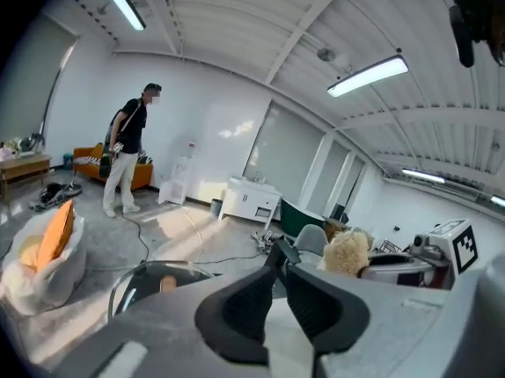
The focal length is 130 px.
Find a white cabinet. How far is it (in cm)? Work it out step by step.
Pixel: (250, 200)
Edges: (224, 196), (276, 209)
Apparent size = √((276 - 224)² + (209 - 196)²) = 54 px
True size ≈ 94.0 cm
Depth = focal length · true size / apparent size = 130 · 94.0 / 54 = 226.3 cm
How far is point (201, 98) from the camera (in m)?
1.866
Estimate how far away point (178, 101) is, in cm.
175.2
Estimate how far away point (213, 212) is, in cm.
220.5
